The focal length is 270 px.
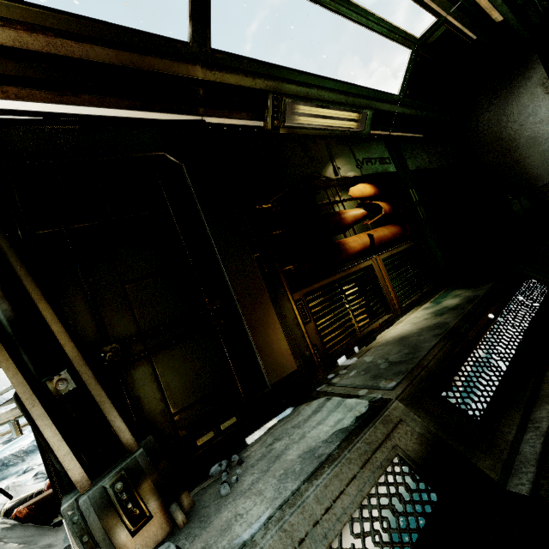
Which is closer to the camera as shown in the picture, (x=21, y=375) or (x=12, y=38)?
(x=21, y=375)

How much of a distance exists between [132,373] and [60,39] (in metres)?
2.28

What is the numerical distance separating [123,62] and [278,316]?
2343mm

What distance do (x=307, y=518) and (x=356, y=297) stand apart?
238 centimetres

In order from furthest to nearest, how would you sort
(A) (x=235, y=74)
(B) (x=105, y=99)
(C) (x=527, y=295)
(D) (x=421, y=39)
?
(D) (x=421, y=39) → (C) (x=527, y=295) → (A) (x=235, y=74) → (B) (x=105, y=99)

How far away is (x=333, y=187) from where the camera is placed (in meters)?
3.93

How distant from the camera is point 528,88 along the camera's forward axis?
5.79 meters

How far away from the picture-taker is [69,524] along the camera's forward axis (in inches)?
51.2

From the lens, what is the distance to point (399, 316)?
3.59 meters

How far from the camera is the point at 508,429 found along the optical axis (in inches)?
67.7

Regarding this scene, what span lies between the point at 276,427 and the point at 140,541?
1001 mm

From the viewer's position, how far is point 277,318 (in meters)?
2.44

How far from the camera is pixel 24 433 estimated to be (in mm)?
14688

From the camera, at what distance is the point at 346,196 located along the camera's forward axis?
13.3ft

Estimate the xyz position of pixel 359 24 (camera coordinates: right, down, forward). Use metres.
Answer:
(1.03, -3.03, 3.32)

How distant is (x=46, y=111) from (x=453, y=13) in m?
5.16

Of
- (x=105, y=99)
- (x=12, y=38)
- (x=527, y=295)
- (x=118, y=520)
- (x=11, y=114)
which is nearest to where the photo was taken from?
(x=118, y=520)

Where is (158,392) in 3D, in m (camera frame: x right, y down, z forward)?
(-0.80, 0.81, 1.89)

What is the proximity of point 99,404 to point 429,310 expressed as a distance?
11.5ft

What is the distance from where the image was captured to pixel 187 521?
1.40 meters

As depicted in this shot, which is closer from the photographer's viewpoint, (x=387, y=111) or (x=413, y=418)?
(x=413, y=418)

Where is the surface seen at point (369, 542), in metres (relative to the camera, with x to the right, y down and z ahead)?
(0.85, 2.40, 2.45)
